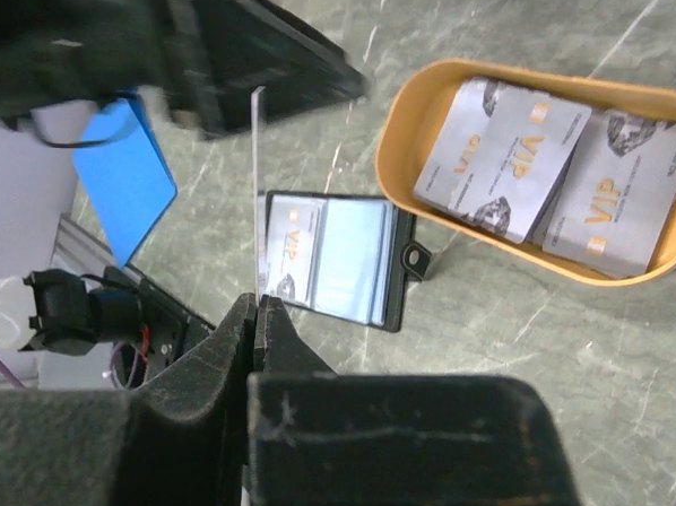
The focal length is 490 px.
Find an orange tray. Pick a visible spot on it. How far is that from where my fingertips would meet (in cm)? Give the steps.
Where the fingertips would meet: at (262, 306), depth ~ 14.9 cm
Orange tray: at (423, 101), depth ~ 34.7 cm
Forward = object depth - fingertip depth = 34.7 - 14.9 = 19.8 cm
Right of the fingertips ~ 10.7 cm
Down from the fingertips ~ -12.1 cm
Distance = sqrt(forward**2 + right**2 + down**2) = sqrt(19.8**2 + 10.7**2 + (-12.1)**2) = 25.6 cm
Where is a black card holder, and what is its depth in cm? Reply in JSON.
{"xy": [410, 255], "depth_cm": 36.0}
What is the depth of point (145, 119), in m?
0.65
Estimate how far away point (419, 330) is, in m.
0.36
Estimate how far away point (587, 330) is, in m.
0.29
